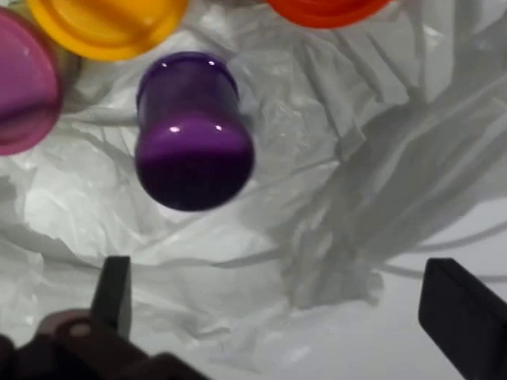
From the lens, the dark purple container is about 0.186 m away.
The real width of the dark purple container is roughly 0.037 m.
